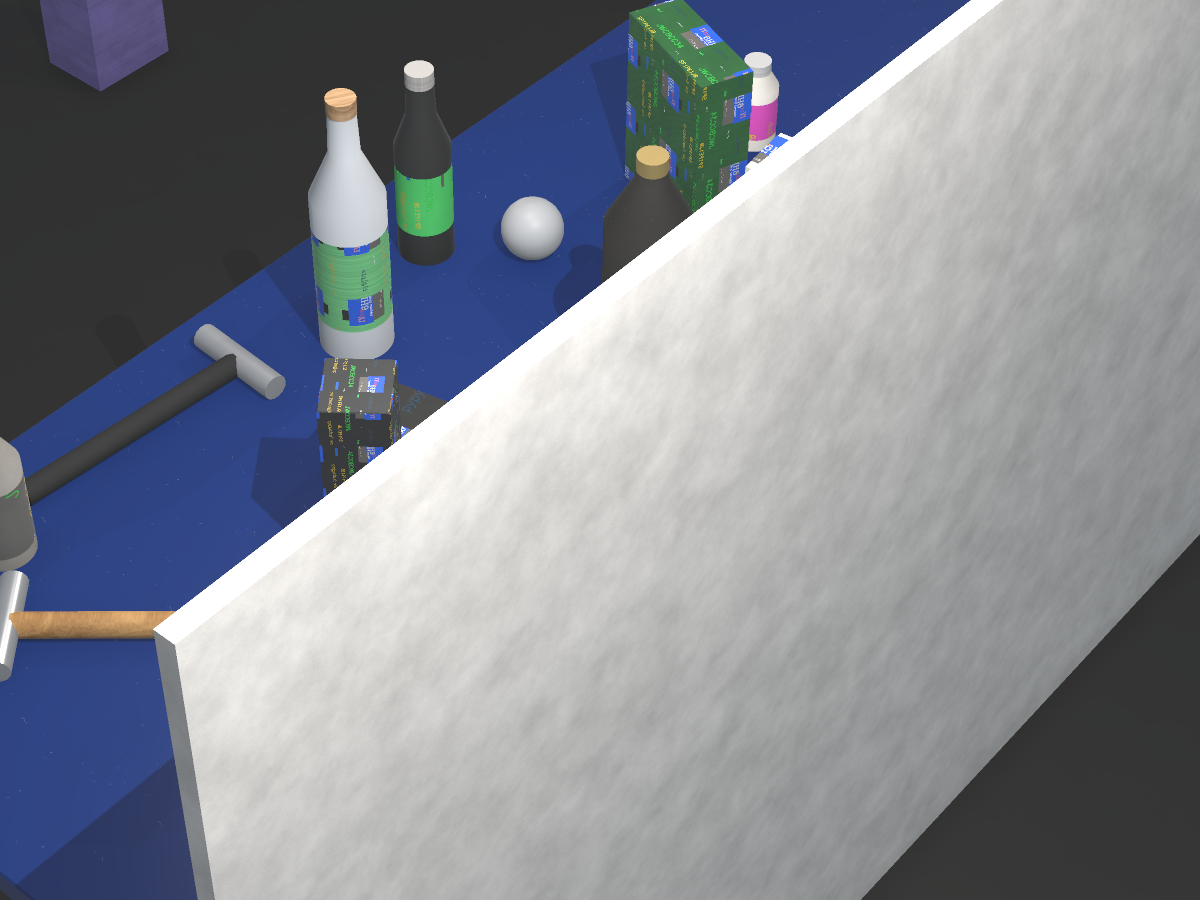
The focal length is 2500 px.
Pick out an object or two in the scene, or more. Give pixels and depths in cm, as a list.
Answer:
- bottle [350,241]: 242.3 cm

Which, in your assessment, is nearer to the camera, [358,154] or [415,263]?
[358,154]

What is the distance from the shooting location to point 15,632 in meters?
2.242

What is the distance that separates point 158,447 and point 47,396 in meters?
1.192

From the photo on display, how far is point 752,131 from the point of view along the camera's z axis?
9.091 feet

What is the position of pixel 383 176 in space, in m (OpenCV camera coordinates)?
(-0.341, -0.431, 3.947)

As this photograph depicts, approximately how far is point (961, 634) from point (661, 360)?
996mm

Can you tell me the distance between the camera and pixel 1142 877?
3004 millimetres

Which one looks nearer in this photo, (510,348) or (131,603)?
(131,603)

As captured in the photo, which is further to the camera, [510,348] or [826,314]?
[510,348]

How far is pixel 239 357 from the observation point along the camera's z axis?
2.497 meters

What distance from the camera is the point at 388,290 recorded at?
250.0 cm

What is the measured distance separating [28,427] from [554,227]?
1.206 meters

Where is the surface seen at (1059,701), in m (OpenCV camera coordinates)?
(0.587, 0.321, 3.198)

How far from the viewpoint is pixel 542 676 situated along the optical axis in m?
2.011

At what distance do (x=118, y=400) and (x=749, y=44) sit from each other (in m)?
0.901

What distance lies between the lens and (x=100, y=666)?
224.0 centimetres

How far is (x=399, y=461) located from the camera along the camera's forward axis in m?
1.694
